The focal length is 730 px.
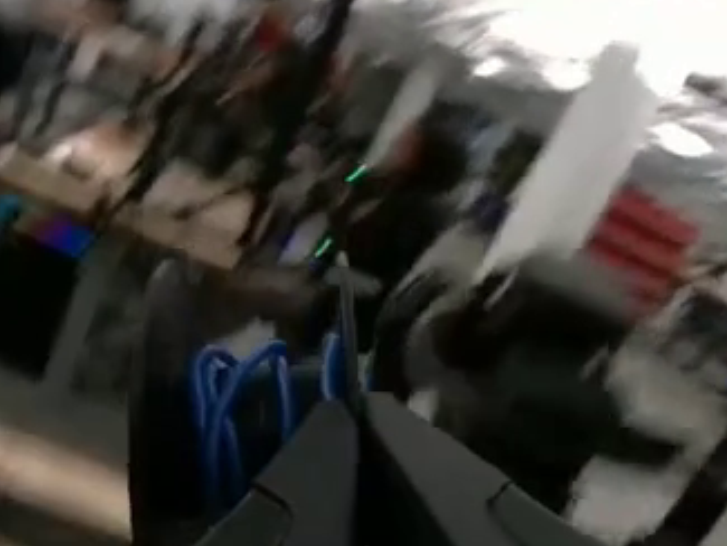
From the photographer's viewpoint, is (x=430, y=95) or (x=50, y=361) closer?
(x=50, y=361)

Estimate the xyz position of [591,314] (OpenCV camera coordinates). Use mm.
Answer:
(110, 21, 365)

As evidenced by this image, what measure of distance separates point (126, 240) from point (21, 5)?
2.51m

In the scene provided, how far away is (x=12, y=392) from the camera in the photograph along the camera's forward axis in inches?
87.13

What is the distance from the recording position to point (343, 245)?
2475 millimetres

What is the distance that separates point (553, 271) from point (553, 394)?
83mm

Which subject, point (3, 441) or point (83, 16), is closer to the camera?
point (3, 441)

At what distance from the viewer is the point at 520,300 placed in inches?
14.51

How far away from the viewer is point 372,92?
5.74m

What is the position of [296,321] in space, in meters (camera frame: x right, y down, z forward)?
(-0.230, 0.163, 2.423)

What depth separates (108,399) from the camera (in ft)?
8.05

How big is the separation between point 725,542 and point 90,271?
3.63 m

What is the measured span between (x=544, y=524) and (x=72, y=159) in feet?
7.82

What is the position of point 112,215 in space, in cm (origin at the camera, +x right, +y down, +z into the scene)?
(-70.7, -16.0, 198.7)

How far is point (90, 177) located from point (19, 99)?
7.343 ft

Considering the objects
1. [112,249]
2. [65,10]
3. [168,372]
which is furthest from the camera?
[65,10]

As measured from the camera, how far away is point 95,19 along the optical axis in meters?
3.99

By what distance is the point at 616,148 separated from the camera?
17.720 feet

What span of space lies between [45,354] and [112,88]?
224.6 centimetres

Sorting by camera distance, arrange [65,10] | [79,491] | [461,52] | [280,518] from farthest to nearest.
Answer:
[461,52] → [65,10] → [79,491] → [280,518]

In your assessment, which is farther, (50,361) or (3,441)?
(50,361)

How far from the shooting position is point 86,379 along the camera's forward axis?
250.9cm

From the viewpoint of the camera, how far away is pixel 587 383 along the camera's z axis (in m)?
0.33
